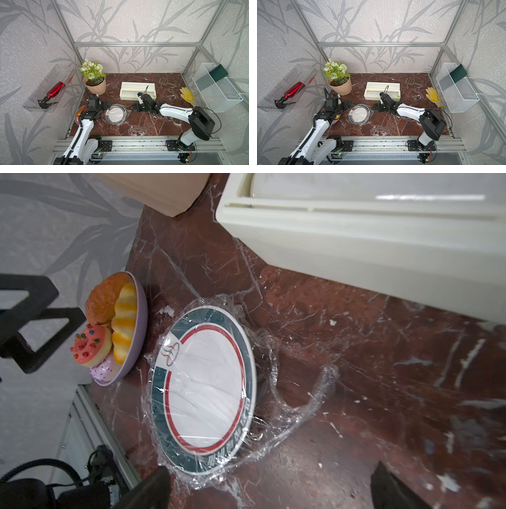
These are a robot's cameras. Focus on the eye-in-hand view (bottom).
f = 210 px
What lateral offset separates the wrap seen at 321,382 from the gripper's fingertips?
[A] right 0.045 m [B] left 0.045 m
[A] right 0.045 m
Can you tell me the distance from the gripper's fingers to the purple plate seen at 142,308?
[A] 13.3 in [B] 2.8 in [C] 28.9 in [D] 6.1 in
[A] 13.3 in
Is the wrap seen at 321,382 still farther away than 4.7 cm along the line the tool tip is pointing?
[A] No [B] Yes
[B] Yes
